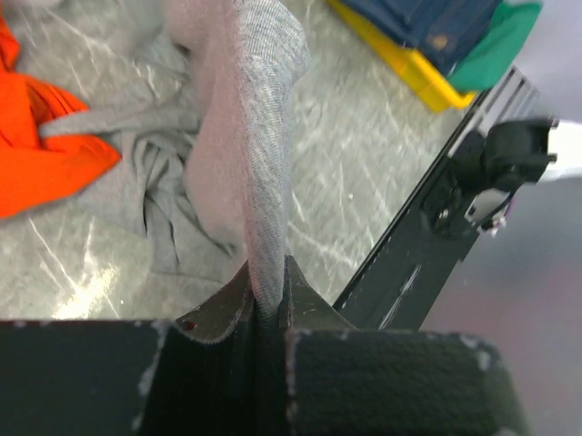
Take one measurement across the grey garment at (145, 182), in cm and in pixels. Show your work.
True span ≈ 22.4 cm
Edges: (110, 104), (191, 285)
Span in pixels = sqrt((191 - 110)^2 + (285 - 104)^2) = 198 px
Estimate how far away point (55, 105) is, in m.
0.363
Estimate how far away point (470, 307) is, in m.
0.550
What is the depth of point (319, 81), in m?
0.536
